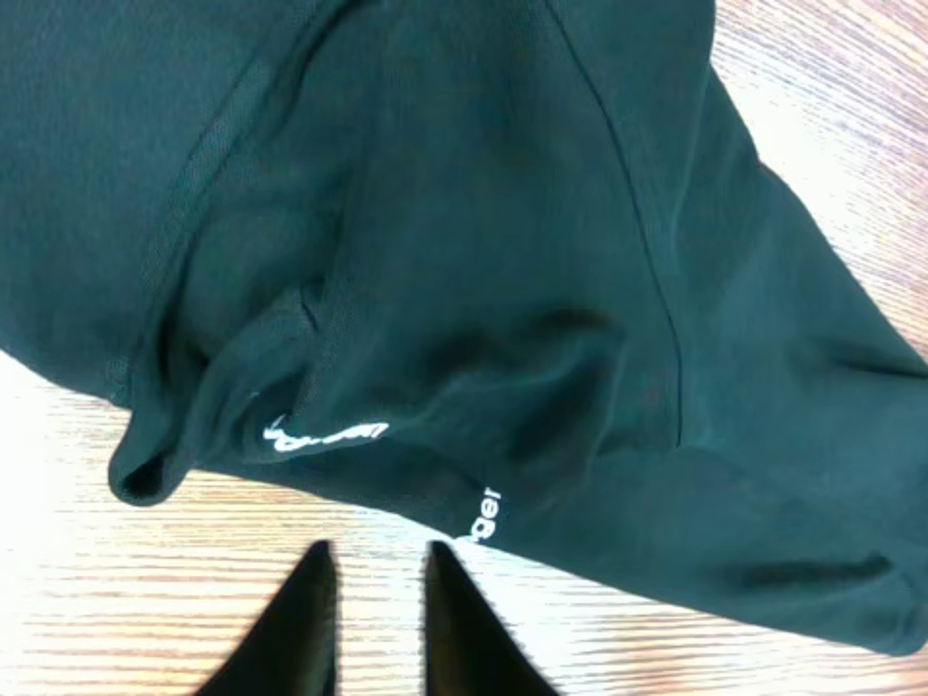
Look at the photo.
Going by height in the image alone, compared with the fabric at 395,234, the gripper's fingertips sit lower.
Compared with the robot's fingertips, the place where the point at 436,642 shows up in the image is lower.
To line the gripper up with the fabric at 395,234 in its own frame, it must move 0.6 in up.
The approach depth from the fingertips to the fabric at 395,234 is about 5.0 in.
